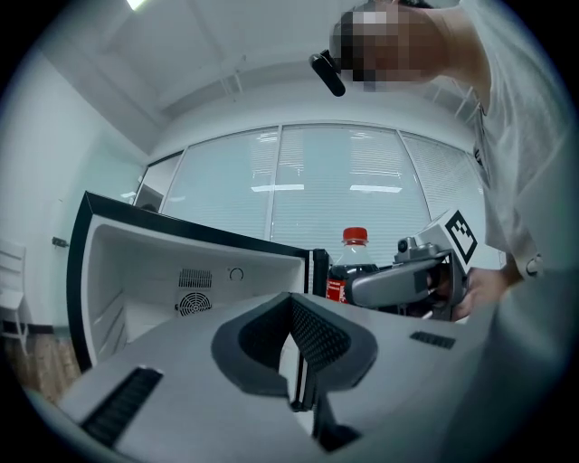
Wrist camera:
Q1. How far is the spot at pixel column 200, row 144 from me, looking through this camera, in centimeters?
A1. roughly 108.8 centimeters

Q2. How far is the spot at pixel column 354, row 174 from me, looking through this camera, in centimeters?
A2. roughly 81.3 centimeters

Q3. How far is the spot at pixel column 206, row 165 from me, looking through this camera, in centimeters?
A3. roughly 99.9 centimeters

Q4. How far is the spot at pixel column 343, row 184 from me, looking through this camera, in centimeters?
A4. roughly 80.6 centimeters

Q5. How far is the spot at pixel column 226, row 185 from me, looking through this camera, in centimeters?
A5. roughly 90.7 centimeters

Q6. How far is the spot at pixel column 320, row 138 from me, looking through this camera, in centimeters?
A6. roughly 93.2 centimeters

